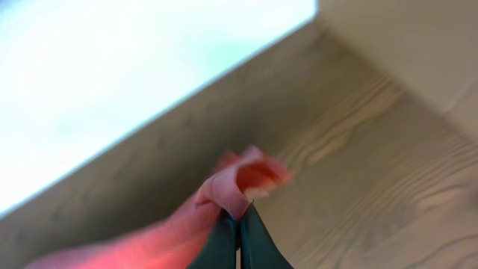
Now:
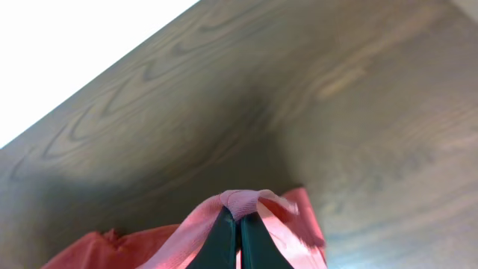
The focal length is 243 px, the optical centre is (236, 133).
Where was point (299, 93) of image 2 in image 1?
[295, 158]
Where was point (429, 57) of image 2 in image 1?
[399, 130]
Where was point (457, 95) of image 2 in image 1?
[426, 161]
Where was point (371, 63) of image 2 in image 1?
[353, 134]
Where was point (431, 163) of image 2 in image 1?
[414, 220]
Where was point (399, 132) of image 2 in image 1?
[382, 192]
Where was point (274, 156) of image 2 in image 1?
[274, 214]
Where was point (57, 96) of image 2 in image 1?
[80, 155]
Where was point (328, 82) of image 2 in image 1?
[319, 149]
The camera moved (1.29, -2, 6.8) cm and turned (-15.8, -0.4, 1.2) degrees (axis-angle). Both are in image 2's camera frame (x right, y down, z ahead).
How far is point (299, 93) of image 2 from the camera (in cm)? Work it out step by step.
Same point in image 1: (295, 158)
Lens distortion: small
With the camera's turn undone = (295, 158) rotated by (15.8, 0.4, -1.2) degrees = (297, 89)
Disparity in y = 89 - 93 = -4 px, too small to triangulate
Depth by eye ≈ 44.8 cm
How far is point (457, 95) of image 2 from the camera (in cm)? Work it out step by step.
Same point in image 1: (426, 161)
Lens distortion: small
With the camera's turn undone = (426, 161) rotated by (15.8, 0.4, -1.2) degrees = (430, 89)
Disparity in x = 430 - 457 = -27 px
Pixels from centre = 430 - 236 = 194 px
Depth = (focal length × move right - pixels from centre × move ahead) / disparity = (243 × 1.29 - 194 × 6.8) / (-27) = (313.47 - 1319.2) / (-27) = -1005.73 / (-27) = 37.2 cm
